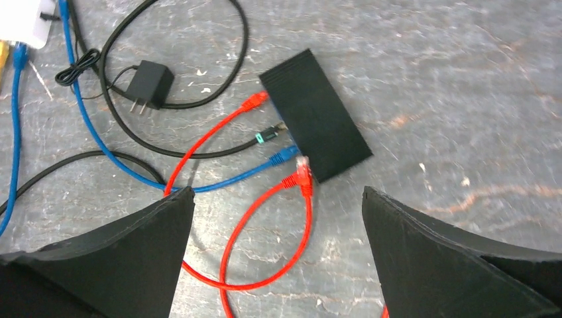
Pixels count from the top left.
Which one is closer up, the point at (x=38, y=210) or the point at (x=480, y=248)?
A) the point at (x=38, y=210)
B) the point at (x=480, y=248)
B
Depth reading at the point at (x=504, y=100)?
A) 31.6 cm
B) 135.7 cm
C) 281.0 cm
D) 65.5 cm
A
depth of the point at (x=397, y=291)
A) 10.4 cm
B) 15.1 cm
A
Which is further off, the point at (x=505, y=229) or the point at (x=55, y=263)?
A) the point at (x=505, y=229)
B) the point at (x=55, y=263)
A
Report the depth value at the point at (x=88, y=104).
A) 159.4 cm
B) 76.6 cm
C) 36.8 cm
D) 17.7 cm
C
